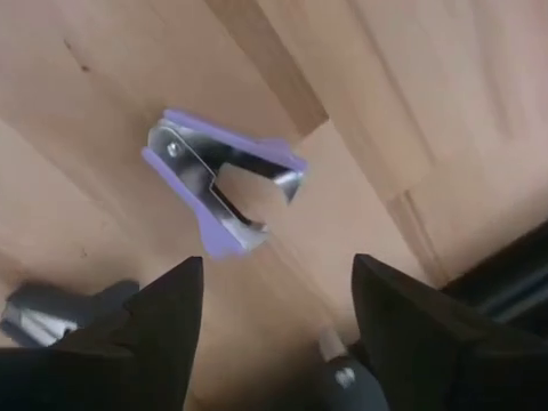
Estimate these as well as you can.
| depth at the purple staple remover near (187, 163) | 13.5 cm |
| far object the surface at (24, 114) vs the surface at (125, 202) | the surface at (125, 202) |
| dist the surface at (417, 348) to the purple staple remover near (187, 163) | 9.5 cm |
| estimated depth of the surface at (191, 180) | 13.8 cm |
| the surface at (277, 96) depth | 13.9 cm |
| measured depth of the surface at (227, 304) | 17.7 cm |
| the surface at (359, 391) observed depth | 18.2 cm |
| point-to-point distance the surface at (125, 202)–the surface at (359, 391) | 14.2 cm |
